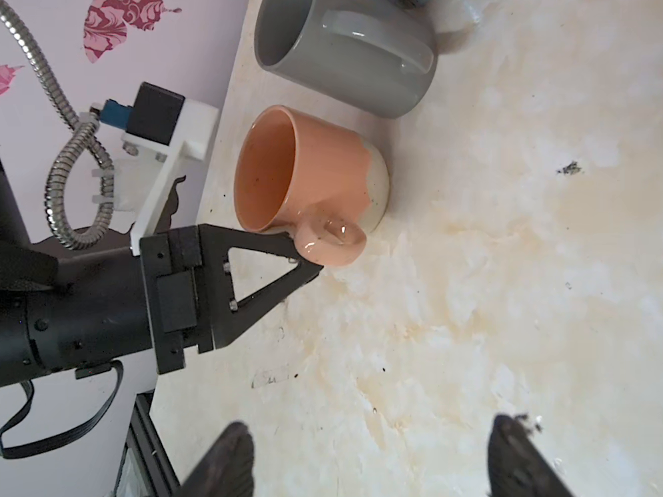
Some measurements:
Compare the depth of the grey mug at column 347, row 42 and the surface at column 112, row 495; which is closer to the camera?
It looks like the grey mug at column 347, row 42 is nearer.
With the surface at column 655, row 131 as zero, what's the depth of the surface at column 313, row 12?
It's 5.5 cm deeper.
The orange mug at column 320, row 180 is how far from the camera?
28.9 cm from the camera.
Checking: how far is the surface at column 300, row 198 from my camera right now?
Estimated at 28.7 cm.
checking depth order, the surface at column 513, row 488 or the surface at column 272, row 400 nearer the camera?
I'd say the surface at column 513, row 488.
